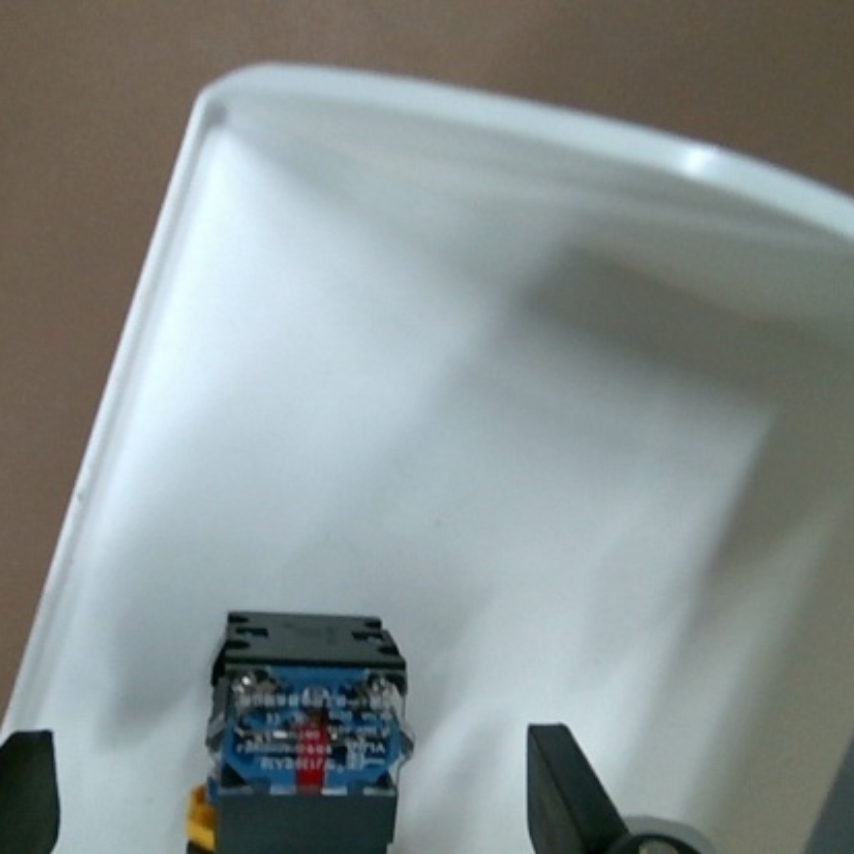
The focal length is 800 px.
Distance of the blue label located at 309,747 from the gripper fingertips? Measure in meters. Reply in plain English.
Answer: Around 0.02 m, I'd say.
